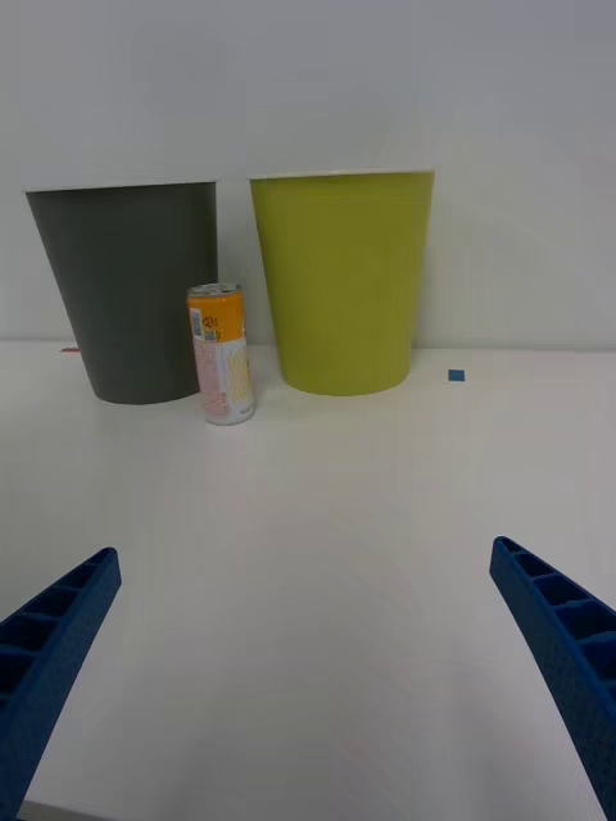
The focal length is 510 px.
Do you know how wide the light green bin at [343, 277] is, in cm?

16.5 cm

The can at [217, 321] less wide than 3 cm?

nope

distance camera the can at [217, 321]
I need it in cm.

46.4 cm

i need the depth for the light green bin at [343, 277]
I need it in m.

0.498 m

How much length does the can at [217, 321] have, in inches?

5.4 in

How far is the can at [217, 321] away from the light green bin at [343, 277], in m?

0.133 m

